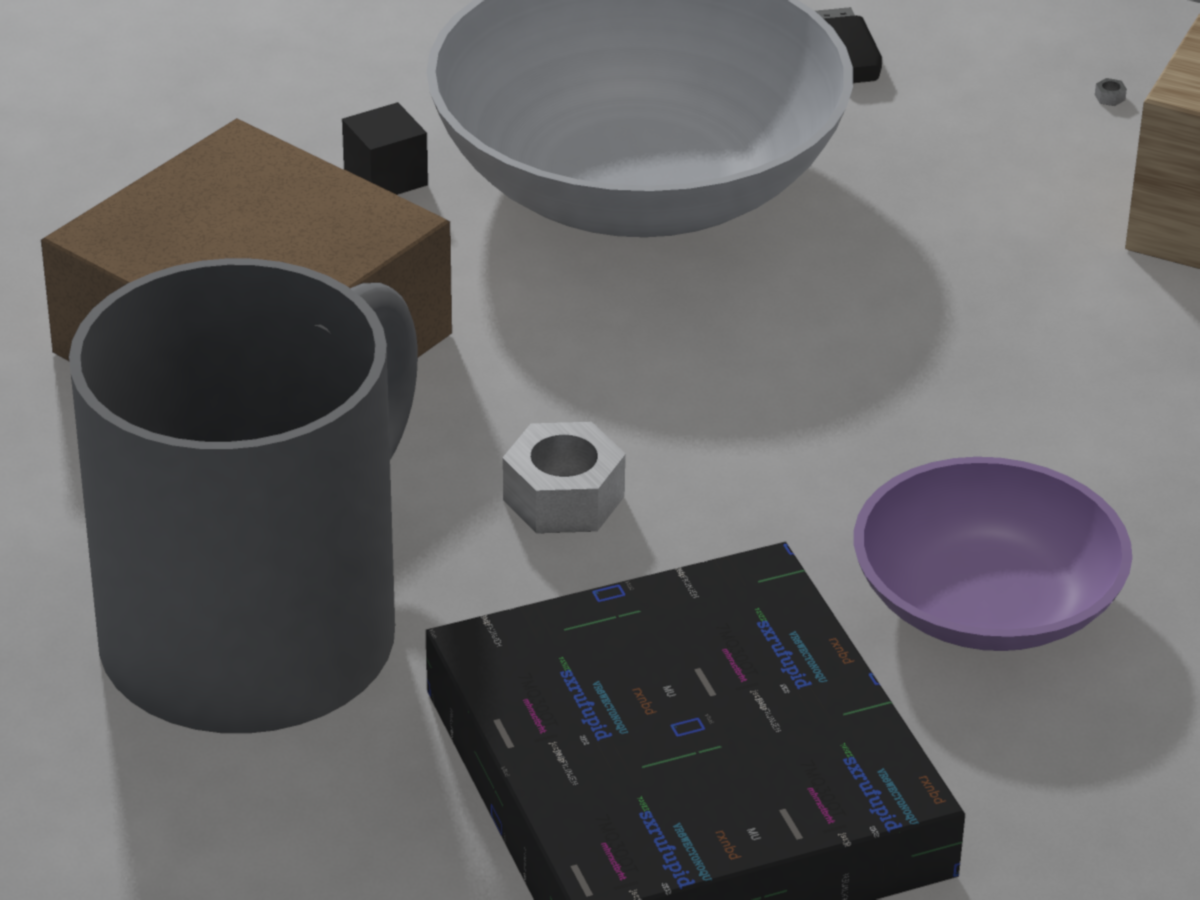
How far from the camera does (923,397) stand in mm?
1131

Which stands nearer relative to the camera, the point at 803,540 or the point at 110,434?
the point at 110,434

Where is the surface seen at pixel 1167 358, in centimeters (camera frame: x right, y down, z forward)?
(18.2, -2.9, 114.8)

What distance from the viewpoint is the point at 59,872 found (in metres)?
0.964

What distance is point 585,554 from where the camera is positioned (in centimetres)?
106.9

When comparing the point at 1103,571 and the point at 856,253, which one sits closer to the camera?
the point at 1103,571

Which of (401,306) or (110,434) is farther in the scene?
(401,306)

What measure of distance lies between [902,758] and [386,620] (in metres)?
0.157

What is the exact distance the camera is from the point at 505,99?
1234 millimetres

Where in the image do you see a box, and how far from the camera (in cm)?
(692, 742), 97.0 cm

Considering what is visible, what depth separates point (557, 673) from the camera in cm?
99.1

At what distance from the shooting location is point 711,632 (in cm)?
100.5

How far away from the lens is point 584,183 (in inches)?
45.04

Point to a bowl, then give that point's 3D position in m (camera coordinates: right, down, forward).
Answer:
(640, 105), at (0.014, -0.120, 1.251)

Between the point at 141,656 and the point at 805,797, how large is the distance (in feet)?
0.628

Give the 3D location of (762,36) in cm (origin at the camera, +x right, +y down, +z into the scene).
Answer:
(5.6, -14.3, 124.1)

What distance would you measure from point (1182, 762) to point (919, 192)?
0.284 m

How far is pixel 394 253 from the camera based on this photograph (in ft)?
3.642

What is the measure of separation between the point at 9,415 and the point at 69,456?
0.029m
